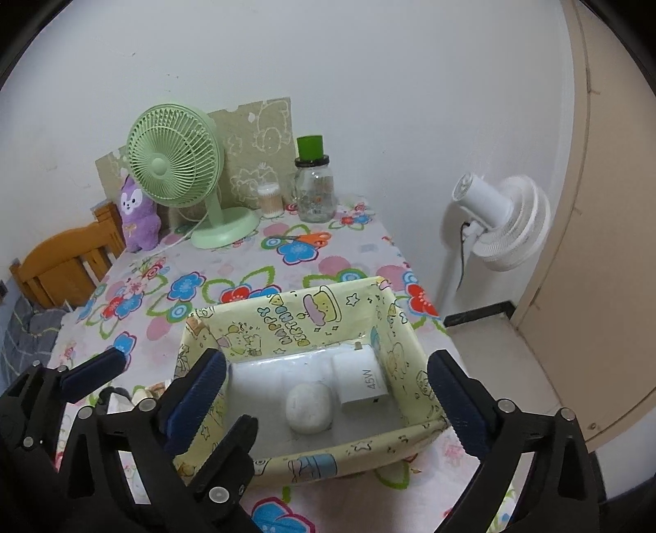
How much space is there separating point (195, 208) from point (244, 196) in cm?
14.4

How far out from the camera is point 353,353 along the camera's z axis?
9.89 inches

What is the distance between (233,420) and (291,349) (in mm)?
102

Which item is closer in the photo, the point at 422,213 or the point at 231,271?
the point at 231,271

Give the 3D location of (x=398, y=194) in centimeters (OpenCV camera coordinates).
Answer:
(20.6, -24.6, 67.1)

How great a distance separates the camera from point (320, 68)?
43.6cm

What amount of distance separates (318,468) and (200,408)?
0.275ft

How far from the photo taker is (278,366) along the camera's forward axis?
0.897 feet

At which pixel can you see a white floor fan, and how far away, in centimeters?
(504, 224), 52.5 centimeters

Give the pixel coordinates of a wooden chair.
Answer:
(66, 263)

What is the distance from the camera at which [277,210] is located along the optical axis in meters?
0.591

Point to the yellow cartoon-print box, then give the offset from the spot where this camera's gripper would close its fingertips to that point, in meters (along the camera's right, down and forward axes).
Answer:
(312, 324), offset (-0.015, 0.008, 0.125)

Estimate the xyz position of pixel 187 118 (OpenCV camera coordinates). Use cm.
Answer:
(-22.8, -26.6, 30.6)

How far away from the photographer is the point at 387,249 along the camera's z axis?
0.450m

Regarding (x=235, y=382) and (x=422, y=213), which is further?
(x=422, y=213)

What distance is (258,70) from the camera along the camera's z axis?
1.377 ft

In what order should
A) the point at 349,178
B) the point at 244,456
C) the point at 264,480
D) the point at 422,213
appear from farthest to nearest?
the point at 422,213
the point at 349,178
the point at 264,480
the point at 244,456

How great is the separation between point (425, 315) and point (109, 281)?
687mm

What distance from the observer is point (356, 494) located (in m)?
0.166

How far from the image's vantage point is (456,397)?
7.8cm

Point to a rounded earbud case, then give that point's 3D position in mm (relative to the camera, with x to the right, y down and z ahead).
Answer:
(308, 406), at (-16, 117, 215)
